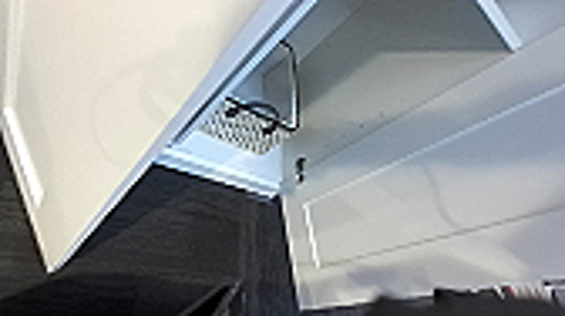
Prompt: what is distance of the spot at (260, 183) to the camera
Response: 101.5 cm

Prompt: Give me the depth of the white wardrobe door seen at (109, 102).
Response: 24.8 cm

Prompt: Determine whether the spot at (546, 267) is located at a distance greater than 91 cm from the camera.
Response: no

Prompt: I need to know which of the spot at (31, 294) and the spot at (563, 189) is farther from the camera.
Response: the spot at (31, 294)

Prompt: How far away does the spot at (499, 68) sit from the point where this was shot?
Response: 58.0 cm

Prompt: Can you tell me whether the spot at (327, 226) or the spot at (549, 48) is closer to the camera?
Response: the spot at (549, 48)

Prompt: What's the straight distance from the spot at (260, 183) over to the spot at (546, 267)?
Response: 73.4 cm

